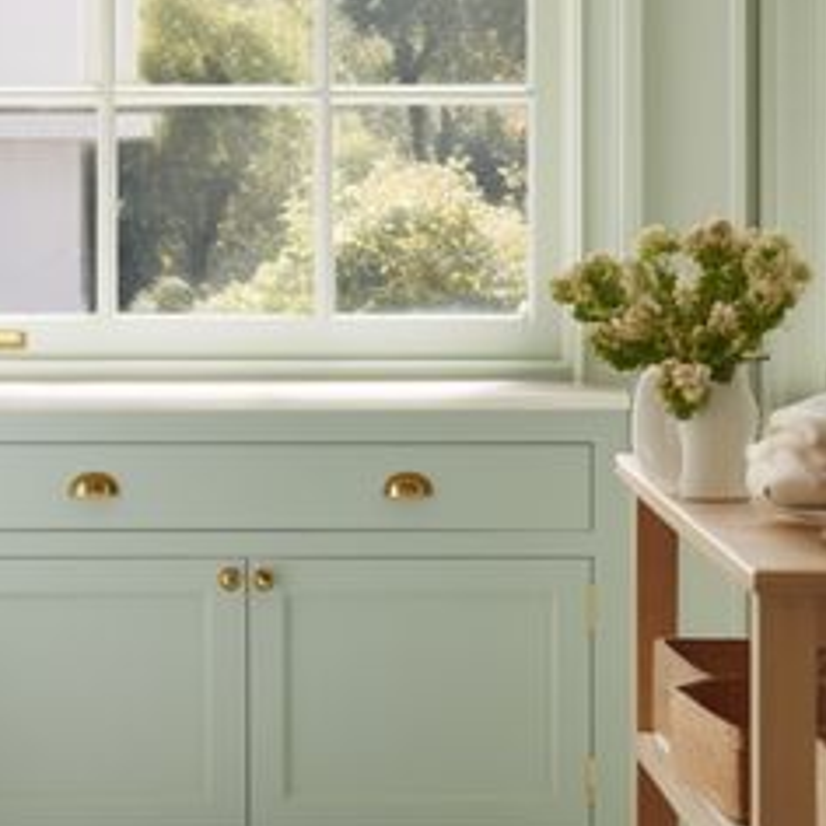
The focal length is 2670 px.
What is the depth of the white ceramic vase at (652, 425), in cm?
343.6
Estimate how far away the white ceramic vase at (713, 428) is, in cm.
327.5
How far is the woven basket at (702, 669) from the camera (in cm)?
342.8
